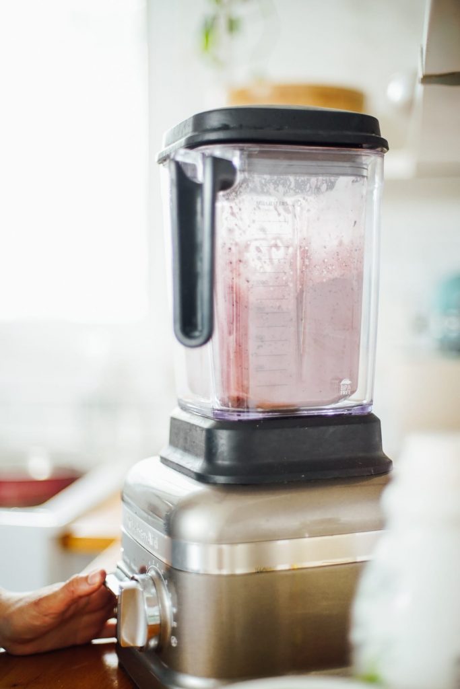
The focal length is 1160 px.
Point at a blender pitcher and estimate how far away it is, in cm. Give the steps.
Position in the image: (275, 258)
Edge pixels: (275, 110), (275, 415)
Size in the image = 415 - 110 = 305 px
Physical size: about 24.7 cm
Depth = focal length * physical size / size in the image = 1160 * 24.7 / 305 = 93.9 cm
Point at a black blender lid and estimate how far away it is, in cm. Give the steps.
Position in the image: (275, 128)
Edge pixels: (165, 134), (378, 126)
Size in the image = sqrt((378 - 165)^2 + (134 - 126)^2) = 213 px
Physical size: about 16.5 cm
Depth = focal length * physical size / size in the image = 1160 * 16.5 / 213 = 89.9 cm
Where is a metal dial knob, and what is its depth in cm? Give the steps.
Position in the image: (144, 611)
Edge pixels: (142, 649), (150, 567)
Size in the image = sqrt((150 - 142)^2 + (649 - 567)^2) = 82 px
Physical size: about 6.3 cm
Depth = focal length * physical size / size in the image = 1160 * 6.3 / 82 = 89.1 cm
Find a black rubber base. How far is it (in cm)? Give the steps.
Position in the image: (276, 449)
Edge pixels: (160, 455), (381, 449)
Size in the image = sqrt((381 - 160)^2 + (455 - 449)^2) = 221 px
Physical size: about 17.5 cm
Depth = focal length * physical size / size in the image = 1160 * 17.5 / 221 = 91.9 cm
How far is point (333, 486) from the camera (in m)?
0.91
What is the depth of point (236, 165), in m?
0.92
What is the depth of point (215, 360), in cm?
96.3
